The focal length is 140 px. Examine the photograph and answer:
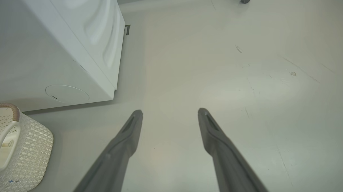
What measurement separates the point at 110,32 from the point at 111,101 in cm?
23.5

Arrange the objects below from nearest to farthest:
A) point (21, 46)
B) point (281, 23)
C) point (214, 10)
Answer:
point (21, 46), point (281, 23), point (214, 10)

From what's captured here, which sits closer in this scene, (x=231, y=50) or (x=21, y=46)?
(x=21, y=46)

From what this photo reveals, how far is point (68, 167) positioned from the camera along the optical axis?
380 millimetres

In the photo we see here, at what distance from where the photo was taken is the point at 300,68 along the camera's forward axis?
18.28 inches

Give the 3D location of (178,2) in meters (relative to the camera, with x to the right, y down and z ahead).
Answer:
(0.041, -0.510, 0.753)

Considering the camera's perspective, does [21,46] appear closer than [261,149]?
Yes

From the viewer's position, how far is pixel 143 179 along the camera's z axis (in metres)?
0.349

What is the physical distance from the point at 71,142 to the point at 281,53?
0.770 m

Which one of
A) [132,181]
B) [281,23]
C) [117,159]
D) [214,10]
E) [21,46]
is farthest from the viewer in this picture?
[214,10]

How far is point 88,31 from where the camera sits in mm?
341

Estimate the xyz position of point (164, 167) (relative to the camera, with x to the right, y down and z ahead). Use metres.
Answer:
(-0.017, 0.182, 0.359)

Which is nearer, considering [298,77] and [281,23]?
[298,77]

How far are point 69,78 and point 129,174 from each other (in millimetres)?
281

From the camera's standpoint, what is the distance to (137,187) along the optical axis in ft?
1.122

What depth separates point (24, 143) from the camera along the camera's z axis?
31.9 cm

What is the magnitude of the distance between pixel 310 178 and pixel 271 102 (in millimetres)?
207

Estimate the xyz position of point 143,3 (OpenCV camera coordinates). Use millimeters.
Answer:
(-158, -528, 788)

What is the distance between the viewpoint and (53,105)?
17.16 inches

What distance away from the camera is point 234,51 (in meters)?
0.533

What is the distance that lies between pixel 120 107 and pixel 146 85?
0.116 meters

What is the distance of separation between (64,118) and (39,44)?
0.295 meters

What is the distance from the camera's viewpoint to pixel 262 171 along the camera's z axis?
0.333 meters
